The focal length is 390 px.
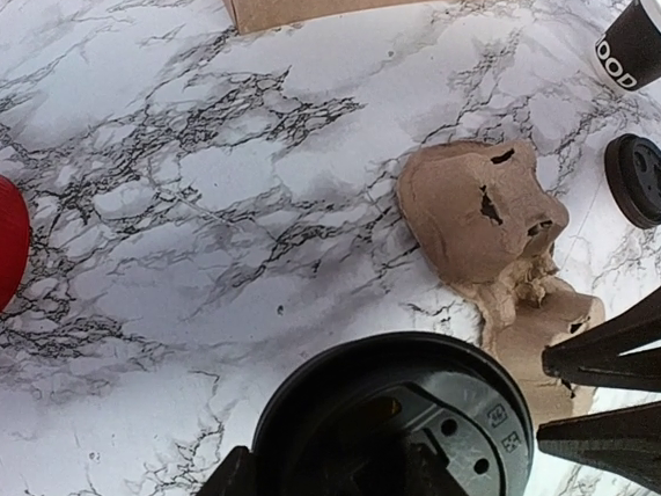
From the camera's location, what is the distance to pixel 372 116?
0.821ft

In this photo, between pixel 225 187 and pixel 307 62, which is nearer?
pixel 225 187

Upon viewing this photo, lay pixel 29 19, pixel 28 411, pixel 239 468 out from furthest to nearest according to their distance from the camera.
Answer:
pixel 29 19
pixel 28 411
pixel 239 468

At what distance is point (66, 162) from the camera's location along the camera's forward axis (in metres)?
0.210

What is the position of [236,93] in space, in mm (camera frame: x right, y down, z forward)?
(-61, -102, 239)

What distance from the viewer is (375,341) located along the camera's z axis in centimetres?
10.6

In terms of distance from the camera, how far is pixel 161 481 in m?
0.181

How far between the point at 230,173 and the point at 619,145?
1.059 feet

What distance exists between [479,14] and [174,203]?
0.305 meters

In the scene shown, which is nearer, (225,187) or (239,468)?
(239,468)

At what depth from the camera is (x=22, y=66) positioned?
0.715ft

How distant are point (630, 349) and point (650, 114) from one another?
38.6cm

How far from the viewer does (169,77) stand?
0.234 meters

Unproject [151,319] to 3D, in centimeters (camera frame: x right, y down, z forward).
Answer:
(-10.0, 3.9, 20.1)

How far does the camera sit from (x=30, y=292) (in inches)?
7.48

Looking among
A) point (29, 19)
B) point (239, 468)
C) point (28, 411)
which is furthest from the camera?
point (29, 19)

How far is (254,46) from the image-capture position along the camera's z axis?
24.9cm

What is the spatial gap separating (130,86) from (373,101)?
0.168m

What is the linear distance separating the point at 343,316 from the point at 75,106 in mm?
229

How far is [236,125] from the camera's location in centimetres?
23.4

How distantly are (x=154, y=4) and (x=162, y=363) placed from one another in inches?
10.41

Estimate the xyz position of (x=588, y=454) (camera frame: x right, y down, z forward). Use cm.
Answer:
(8.1, 6.4, 9.2)

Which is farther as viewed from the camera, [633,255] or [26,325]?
[633,255]
